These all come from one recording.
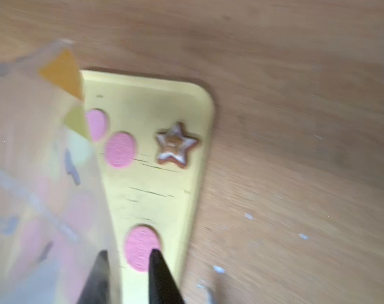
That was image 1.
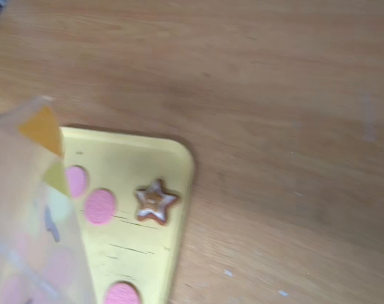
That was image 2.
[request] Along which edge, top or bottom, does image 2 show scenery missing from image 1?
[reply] Top.
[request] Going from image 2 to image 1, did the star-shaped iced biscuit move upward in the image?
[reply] Yes.
